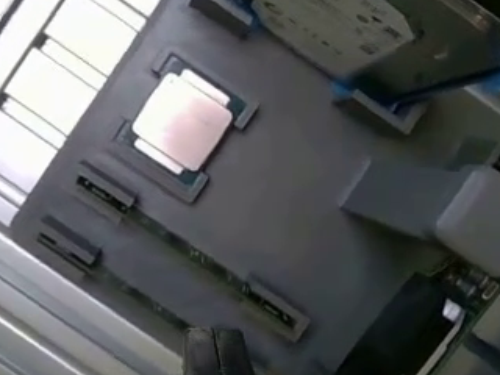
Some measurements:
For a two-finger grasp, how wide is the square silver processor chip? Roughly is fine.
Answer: 42 millimetres
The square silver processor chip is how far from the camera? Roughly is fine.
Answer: 319 millimetres
